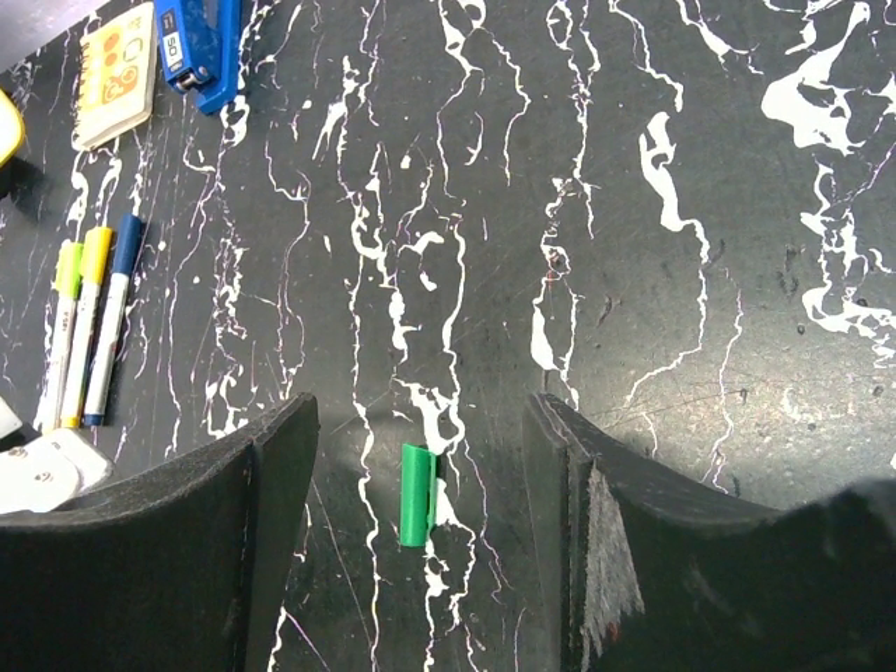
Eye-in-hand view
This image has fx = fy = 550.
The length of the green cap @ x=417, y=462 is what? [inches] 1.6in
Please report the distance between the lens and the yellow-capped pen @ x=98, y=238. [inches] 15.1in
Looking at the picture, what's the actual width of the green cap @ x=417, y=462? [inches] 0.6in
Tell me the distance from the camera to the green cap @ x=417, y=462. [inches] 9.1in
